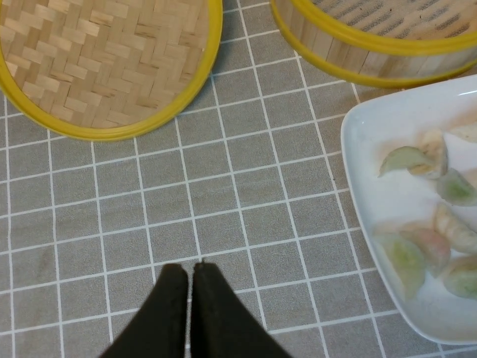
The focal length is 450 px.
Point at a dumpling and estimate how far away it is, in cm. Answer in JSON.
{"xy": [468, 241], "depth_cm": 39.0}
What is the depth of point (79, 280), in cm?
44.3
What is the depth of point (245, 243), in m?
0.435
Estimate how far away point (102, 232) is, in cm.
45.6
